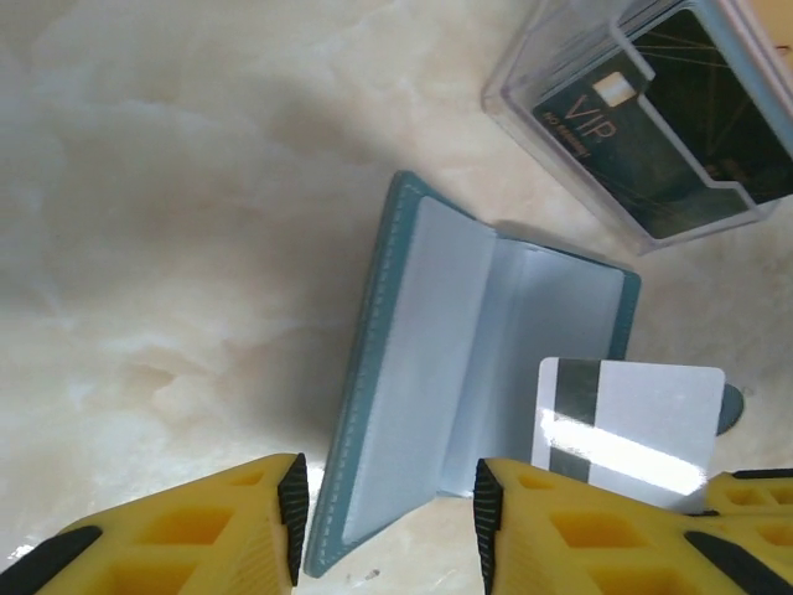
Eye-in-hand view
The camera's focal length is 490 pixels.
Measure how far the card holder at pixel <468, 304> is from the gripper's fingertips. I need it in millimetres. Around 80 mm.
